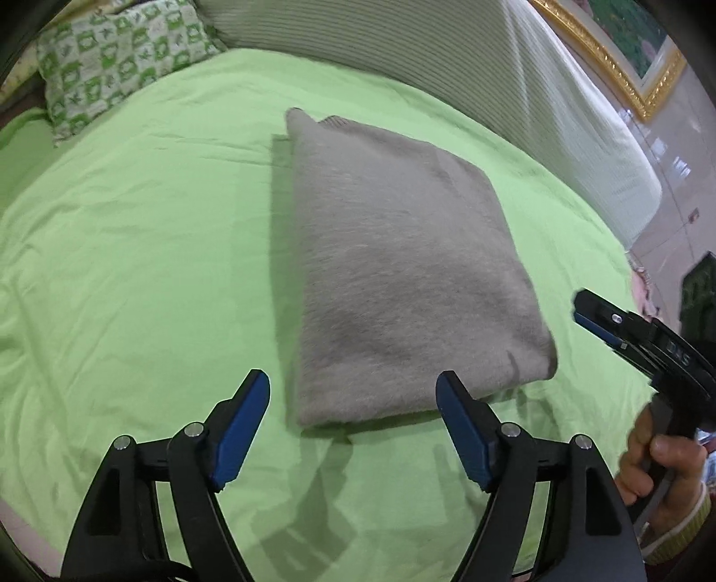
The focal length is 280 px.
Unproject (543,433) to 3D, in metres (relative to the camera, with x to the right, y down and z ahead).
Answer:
(0.211, 0.151, 0.227)

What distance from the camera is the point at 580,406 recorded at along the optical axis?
0.263 m

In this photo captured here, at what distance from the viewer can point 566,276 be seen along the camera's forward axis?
344 mm

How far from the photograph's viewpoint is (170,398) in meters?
0.133

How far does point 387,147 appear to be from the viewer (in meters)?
0.254

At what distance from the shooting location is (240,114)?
27.5 cm

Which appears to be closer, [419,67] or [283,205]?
[283,205]

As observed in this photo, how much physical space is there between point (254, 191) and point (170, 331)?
14.6cm

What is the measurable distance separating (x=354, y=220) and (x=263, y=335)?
3.76 inches

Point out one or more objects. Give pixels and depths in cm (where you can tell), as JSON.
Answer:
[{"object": "striped grey-white bolster", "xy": [447, 49]}, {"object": "grey fuzzy garment", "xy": [402, 273], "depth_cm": 16.6}, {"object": "green bed sheet", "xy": [134, 269], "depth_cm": 15.8}, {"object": "green patterned pillow", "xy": [121, 58]}]

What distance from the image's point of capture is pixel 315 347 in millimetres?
145

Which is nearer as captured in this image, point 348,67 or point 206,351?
point 206,351

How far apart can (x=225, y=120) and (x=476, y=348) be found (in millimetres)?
363

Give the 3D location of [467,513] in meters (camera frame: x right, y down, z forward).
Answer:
(0.089, 0.169, 0.155)

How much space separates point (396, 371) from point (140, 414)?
0.160 m

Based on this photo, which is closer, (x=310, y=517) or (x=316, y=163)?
(x=310, y=517)

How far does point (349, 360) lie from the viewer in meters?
0.145

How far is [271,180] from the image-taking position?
241mm
